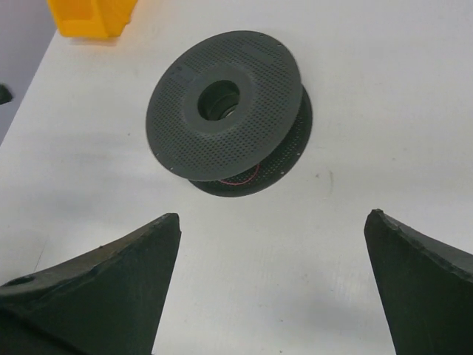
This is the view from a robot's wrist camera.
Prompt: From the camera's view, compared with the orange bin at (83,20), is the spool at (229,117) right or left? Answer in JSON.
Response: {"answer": "right"}

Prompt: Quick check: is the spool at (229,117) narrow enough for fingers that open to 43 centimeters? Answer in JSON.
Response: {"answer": true}

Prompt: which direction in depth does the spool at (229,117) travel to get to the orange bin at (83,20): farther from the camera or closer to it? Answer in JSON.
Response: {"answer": "farther"}

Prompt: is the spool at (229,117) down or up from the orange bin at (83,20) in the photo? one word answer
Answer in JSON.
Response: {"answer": "down"}

